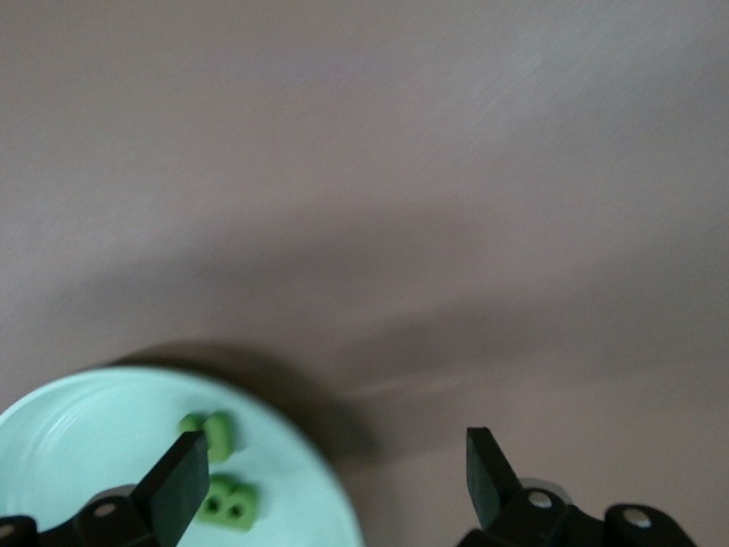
Distance between the surface at (478, 30) and the surface at (620, 310) please
Report lengths in millimetres.
131 millimeters

what is distance of the surface at (641, 519) to the camera
Report lengths in millimetres.
93 millimeters

Check if the surface at (620, 310) is closer to camera than the surface at (117, 522).
No

Any idea how far the surface at (284, 207) is from the surface at (429, 390)? Report lengths in millimetres.
107 millimeters

Not the pixel distance, the real one: how far is the surface at (117, 522) from the surface at (641, 519)? Report lengths in millimetres.
115 millimeters

What is the distance between the camera and the surface at (284, 207)? Report lengths in millimetres.
193 millimeters

